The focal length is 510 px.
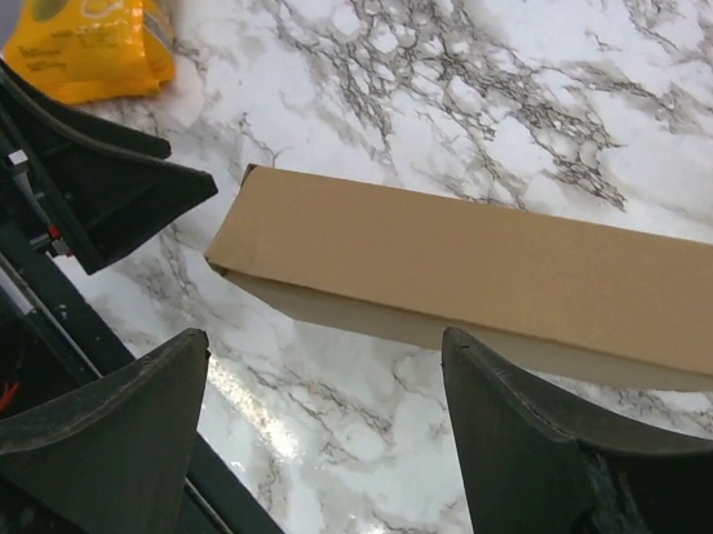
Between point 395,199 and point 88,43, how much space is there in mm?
343

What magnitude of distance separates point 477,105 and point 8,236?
17.77 inches

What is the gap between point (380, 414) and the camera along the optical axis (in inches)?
15.84

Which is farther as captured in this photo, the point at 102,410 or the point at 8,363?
the point at 8,363

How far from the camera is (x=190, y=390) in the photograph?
0.436 ft

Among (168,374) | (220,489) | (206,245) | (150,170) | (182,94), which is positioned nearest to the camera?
(168,374)

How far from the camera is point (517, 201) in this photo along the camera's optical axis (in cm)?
42.9

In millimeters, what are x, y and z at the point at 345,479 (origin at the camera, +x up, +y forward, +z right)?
(-167, 394, -9)

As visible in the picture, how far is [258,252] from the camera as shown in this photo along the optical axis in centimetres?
23.4

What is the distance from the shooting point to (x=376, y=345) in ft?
1.358

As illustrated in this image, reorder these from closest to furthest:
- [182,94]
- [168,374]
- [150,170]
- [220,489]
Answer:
1. [168,374]
2. [150,170]
3. [220,489]
4. [182,94]

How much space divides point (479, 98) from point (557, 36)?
3.61 inches

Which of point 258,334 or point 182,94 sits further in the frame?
point 182,94

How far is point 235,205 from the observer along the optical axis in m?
0.244

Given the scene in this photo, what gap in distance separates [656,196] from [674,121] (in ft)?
0.229

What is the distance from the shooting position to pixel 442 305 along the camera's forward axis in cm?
22.3

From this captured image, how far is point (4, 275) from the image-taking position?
1.501ft

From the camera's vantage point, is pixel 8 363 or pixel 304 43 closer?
pixel 8 363

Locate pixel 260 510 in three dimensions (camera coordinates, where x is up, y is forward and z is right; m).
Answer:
(-0.193, 0.396, -0.077)

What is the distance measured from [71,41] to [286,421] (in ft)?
1.201

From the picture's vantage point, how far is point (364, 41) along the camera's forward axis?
473 millimetres

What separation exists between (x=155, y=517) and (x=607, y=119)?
0.457 metres

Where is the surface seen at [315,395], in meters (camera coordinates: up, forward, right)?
(-0.104, 0.410, -0.033)
